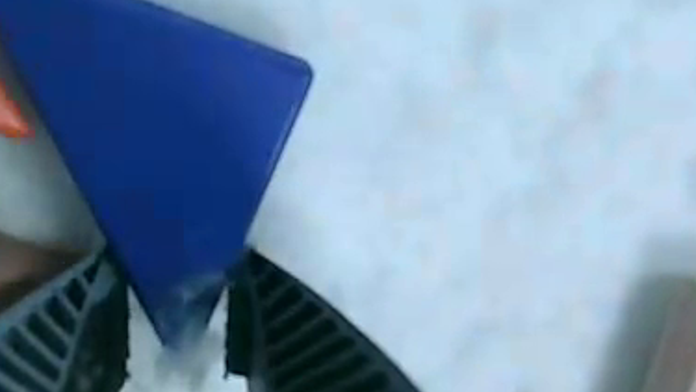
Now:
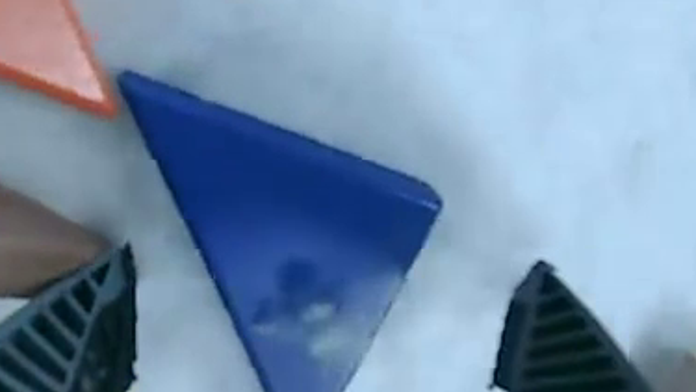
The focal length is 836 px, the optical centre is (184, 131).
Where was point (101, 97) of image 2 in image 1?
[14, 120]
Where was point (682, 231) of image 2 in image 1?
[659, 152]
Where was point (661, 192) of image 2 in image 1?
[627, 115]
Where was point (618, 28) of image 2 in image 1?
out of view
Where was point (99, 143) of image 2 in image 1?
[32, 160]
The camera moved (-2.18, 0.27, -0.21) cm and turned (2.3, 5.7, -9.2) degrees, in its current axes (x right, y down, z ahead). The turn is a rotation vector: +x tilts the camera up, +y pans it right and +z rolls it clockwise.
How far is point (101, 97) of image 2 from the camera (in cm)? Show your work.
Same point in image 1: (14, 120)
Lens distortion: small
Without the rotation = (14, 120) rotated by (-2.3, -5.7, 9.2) degrees = (-73, 119)
Shift in x = -73 - 101 = -174 px
Pixels from centre = -73 - 184 = -257 px
Depth = (focal length · move right - pixels from centre · move ahead) / shift = (836 · (-2.18) - (-257) · (-0.21)) / (-174) = (-1822.48 - 53.97) / (-174) = -1876.45 / (-174) = 10.8 cm
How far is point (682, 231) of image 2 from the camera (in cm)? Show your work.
Same point in image 1: (659, 152)
Lens distortion: small
Without the rotation = (659, 152) rotated by (-2.3, -5.7, 9.2) degrees = (545, 250)
Shift in x = 545 - 682 = -137 px
Pixels from centre = 545 - 184 = 361 px
Depth = (focal length · move right - pixels from centre · move ahead) / shift = (836 · (-2.18) - 361 · (-0.21)) / (-137) = (-1822.48 - (-75.81)) / (-137) = -1746.67 / (-137) = 12.7 cm
